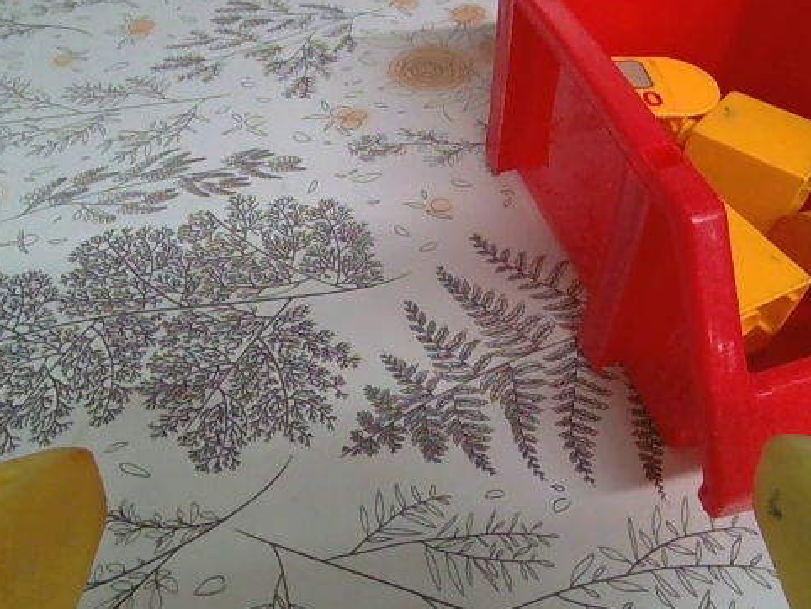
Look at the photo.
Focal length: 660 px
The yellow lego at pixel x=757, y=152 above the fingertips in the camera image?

Yes

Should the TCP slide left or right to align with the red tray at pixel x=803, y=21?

Right

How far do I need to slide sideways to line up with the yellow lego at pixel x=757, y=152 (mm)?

107 mm right

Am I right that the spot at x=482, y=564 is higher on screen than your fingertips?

No

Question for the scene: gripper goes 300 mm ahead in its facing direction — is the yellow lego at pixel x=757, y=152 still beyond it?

No

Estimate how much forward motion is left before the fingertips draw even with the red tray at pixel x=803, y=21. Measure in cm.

Approx. 17.0 cm

